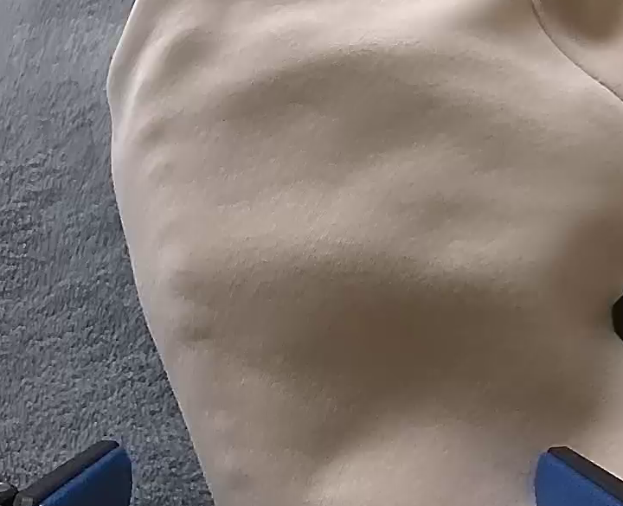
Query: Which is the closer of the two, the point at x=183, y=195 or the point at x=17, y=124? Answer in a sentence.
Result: It looks like the point at x=183, y=195 is nearer.
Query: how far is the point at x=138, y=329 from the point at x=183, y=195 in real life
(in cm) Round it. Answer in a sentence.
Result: It comes to 5 cm.
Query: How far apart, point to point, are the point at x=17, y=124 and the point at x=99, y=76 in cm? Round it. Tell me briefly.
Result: 4 cm
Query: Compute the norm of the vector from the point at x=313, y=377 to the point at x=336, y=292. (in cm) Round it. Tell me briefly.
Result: Close to 2 cm.
